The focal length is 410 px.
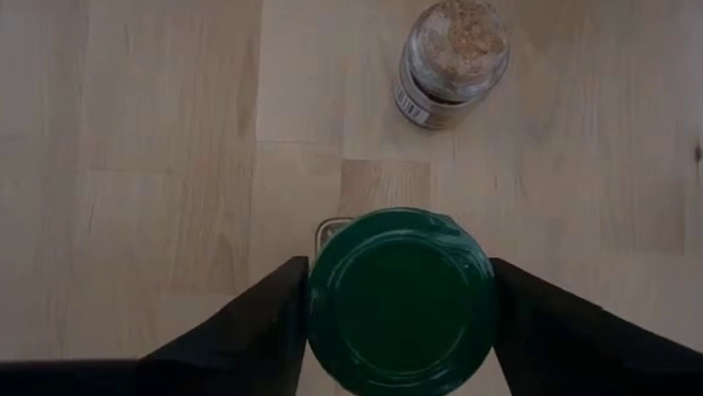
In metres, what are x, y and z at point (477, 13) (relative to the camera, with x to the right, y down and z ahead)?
(0.049, -0.071, 0.157)

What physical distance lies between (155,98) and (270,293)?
170 millimetres

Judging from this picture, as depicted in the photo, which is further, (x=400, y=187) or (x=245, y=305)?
(x=400, y=187)

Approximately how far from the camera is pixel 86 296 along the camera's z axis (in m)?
0.203

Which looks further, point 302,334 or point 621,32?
point 621,32

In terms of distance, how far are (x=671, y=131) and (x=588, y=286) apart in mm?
97

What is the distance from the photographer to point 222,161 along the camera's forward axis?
210 mm

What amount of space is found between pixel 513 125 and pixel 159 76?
0.609 feet

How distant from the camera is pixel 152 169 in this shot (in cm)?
20.9

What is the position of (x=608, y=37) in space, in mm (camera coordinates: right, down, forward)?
(141, -88, 221)

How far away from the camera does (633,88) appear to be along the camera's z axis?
8.65 inches

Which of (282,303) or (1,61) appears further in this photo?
(1,61)

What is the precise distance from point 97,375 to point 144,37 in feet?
0.724

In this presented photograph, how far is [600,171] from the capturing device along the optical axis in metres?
0.216

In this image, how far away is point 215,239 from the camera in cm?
20.7

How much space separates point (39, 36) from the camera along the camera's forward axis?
213 mm

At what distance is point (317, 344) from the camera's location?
8.7 cm

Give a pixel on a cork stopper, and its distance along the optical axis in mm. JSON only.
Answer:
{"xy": [452, 46], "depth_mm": 156}
